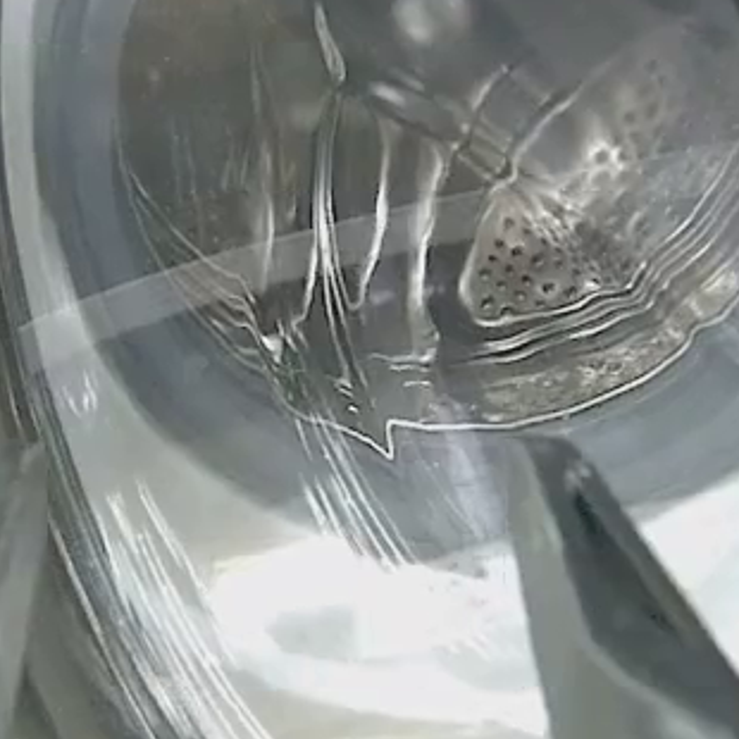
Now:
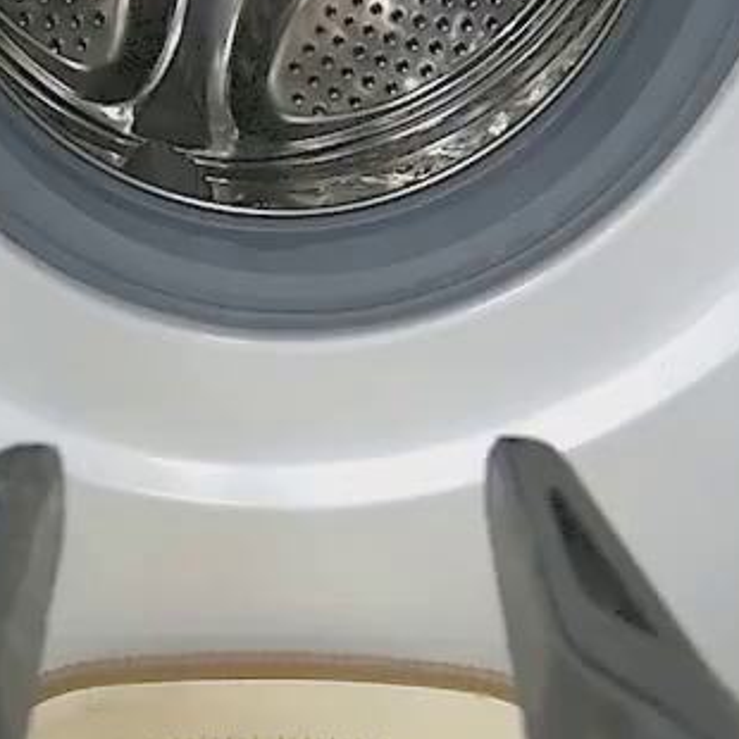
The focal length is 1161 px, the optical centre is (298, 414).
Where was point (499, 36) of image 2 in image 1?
[675, 232]
